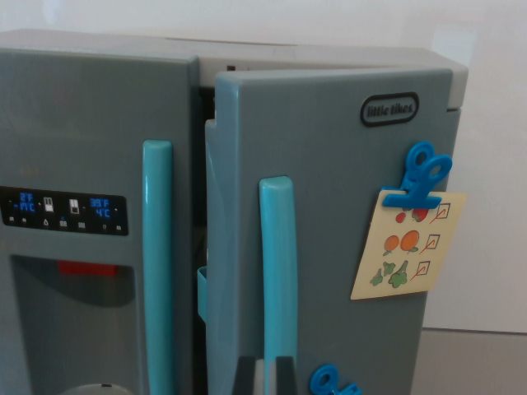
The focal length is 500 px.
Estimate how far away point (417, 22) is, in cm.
57.4
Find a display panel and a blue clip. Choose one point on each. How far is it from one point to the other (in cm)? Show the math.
Display panel: at (63, 212), depth ≈ 32.7 cm
Blue clip: at (422, 177), depth ≈ 31.1 cm
Difference across the image ≈ 22.8 cm
Depth difference = 32.7 - 31.1 = 1.6 cm
Total distance = √(difference across the image² + depth difference²) = √(22.8² + 1.6²) = 22.9 cm
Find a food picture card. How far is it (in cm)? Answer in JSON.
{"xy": [408, 247], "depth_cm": 33.5}
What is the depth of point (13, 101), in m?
0.303
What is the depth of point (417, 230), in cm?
33.4
